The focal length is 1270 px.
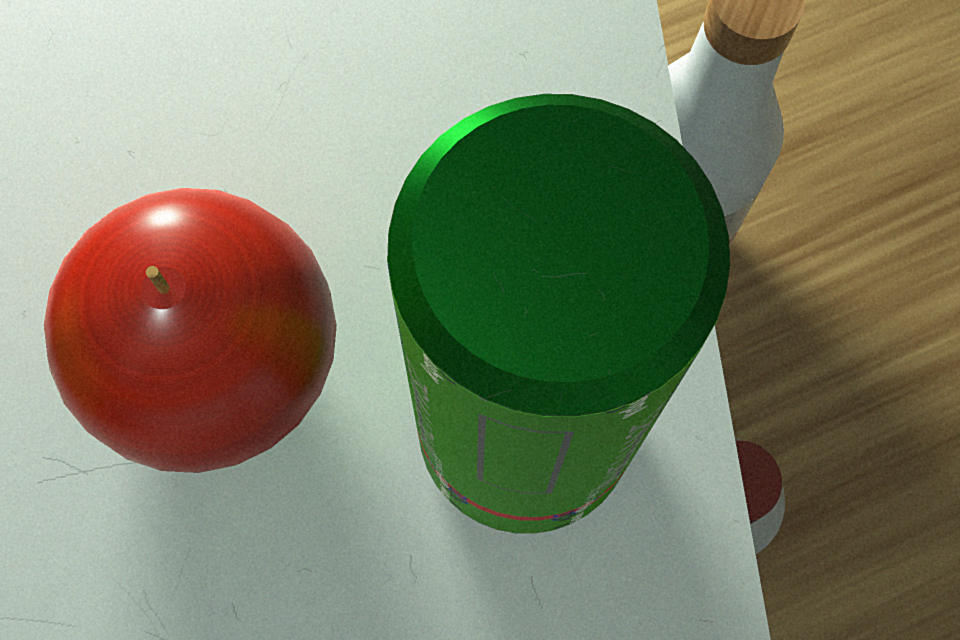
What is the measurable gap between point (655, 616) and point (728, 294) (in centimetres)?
33.8

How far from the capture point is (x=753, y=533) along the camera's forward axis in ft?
1.594

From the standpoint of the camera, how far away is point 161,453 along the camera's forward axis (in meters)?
0.277

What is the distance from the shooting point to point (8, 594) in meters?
0.307

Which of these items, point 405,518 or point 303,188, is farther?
point 303,188

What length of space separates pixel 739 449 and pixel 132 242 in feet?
0.886

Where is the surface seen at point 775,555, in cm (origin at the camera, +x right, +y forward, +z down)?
(13.6, 58.7, 10.9)

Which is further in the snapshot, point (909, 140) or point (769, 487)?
point (909, 140)

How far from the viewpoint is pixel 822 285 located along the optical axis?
2.055 ft

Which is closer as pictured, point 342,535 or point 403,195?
point 403,195

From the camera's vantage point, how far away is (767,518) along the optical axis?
0.486 m

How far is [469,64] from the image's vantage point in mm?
351

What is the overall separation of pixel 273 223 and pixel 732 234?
0.307m

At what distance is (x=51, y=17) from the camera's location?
1.163ft

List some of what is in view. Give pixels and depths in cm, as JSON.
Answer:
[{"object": "can", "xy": [550, 300], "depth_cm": 18.9}]

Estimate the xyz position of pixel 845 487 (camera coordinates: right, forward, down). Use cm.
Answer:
(17.2, 59.6, 7.9)

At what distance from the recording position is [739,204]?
50.8 cm

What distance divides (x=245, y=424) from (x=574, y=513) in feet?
0.253
